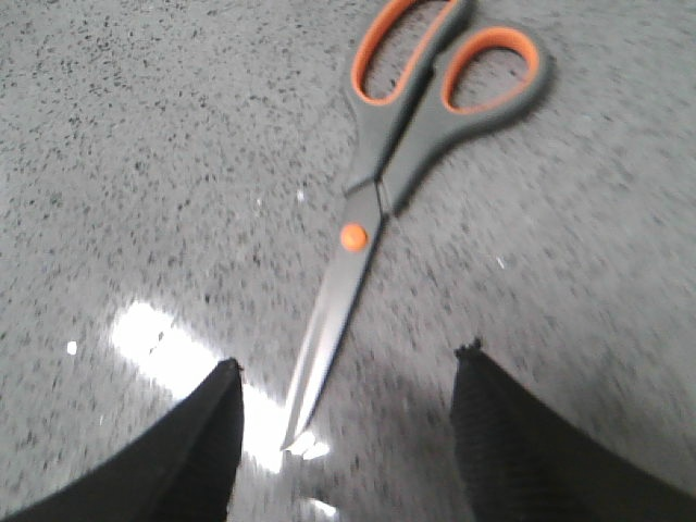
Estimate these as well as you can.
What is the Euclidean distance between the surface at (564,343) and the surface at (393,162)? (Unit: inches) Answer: It comes to 3.7 in.
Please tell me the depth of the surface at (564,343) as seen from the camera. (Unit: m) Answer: Looks like 0.193 m.
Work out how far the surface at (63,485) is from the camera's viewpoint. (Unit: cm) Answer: 19.9 cm, roughly.
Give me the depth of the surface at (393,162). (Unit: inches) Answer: 8.4 in.
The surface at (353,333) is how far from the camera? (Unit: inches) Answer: It's 8.0 in away.
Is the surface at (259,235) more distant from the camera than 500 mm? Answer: no
